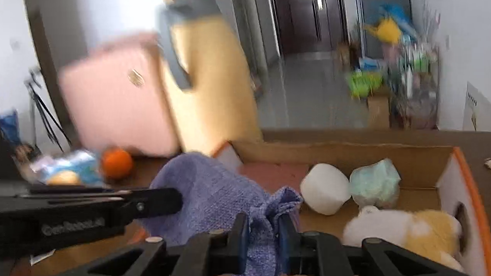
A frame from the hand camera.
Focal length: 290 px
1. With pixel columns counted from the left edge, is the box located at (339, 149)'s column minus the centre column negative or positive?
positive
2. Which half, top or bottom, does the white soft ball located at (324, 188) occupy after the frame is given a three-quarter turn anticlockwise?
bottom
